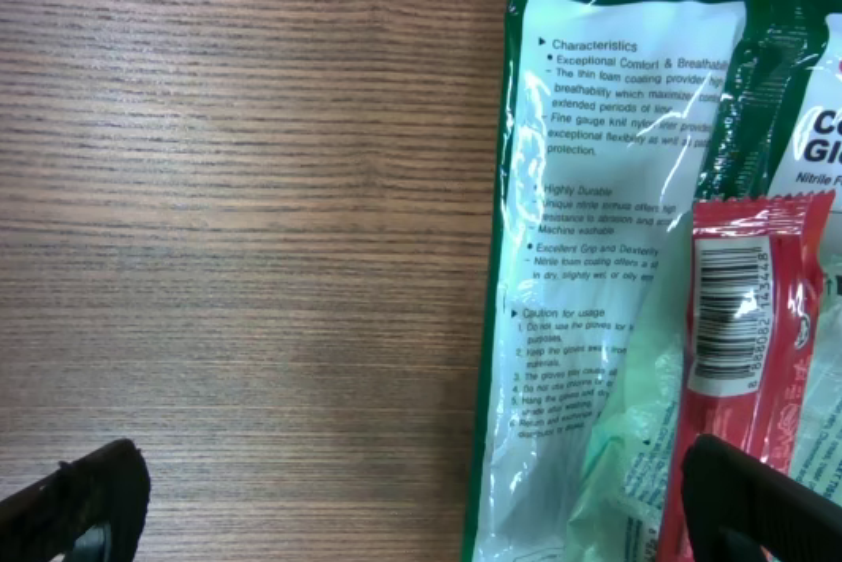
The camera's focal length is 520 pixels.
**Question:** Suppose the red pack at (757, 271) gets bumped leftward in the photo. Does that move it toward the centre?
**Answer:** yes

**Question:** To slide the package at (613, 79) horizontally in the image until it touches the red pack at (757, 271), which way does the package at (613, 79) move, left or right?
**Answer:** right

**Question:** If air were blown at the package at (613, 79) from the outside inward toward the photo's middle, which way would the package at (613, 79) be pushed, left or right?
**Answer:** left

